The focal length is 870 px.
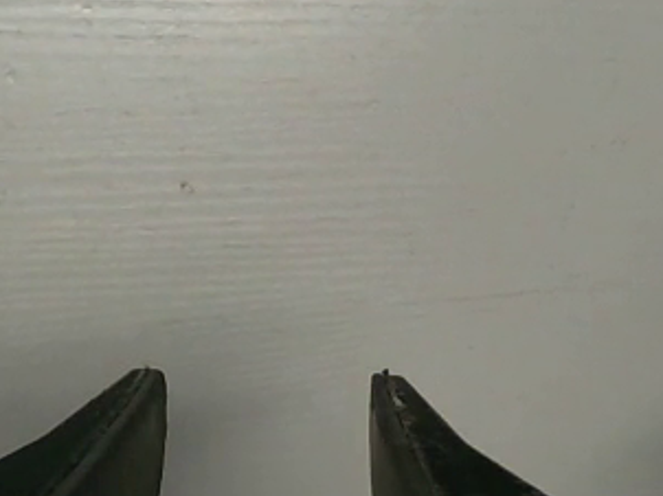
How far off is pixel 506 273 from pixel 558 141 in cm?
4.4

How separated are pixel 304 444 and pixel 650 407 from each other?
0.122m

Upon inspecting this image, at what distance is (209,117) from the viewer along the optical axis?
0.811 ft

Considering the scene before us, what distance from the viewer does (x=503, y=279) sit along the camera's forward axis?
0.277 m

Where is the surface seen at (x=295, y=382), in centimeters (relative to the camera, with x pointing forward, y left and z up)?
(26.5, 1.1, -4.2)

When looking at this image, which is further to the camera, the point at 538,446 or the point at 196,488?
the point at 538,446

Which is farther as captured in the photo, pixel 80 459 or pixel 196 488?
pixel 196 488

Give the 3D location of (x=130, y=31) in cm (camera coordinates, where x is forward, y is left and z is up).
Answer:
(23.9, 5.5, 5.9)

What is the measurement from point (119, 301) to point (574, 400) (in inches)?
6.02

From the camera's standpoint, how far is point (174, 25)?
24.1 centimetres

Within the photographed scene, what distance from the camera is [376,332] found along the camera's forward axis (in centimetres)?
26.9

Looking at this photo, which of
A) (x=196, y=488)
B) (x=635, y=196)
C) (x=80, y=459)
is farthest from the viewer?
(x=635, y=196)

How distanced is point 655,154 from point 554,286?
5.4cm

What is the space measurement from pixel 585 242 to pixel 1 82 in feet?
0.603

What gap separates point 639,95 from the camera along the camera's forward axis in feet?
0.919

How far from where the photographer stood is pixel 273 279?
0.847 feet

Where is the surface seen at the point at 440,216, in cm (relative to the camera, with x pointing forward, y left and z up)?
(26.9, -3.3, 1.0)

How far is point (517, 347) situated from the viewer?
0.925ft

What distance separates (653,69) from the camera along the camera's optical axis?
0.280 meters

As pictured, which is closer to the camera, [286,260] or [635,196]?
[286,260]

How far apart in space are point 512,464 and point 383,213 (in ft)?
0.318

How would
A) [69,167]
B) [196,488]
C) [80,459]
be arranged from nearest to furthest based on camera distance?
[80,459] < [69,167] < [196,488]

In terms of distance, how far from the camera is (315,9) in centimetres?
25.1
